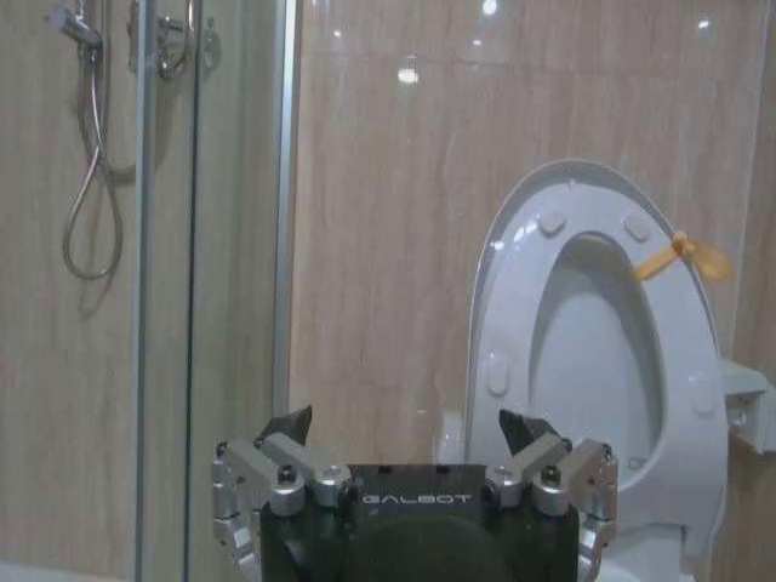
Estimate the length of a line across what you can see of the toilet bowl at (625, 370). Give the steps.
Physical span ≈ 37.0 cm
Edges: (469, 367), (719, 372)
Span in pixels = √((719 - 469)² + (372 - 367)²) = 250 px
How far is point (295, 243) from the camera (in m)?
1.023
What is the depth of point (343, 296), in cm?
100.9
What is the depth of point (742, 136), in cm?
91.6
